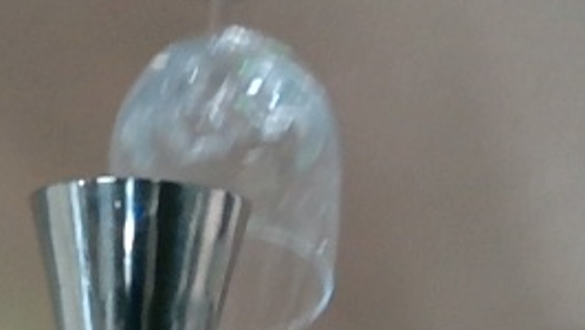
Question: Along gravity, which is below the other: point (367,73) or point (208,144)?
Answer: point (367,73)

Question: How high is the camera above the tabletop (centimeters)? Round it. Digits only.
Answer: 34

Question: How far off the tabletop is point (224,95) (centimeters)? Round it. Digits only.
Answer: 13

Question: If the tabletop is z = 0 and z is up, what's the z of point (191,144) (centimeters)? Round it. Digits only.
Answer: 15

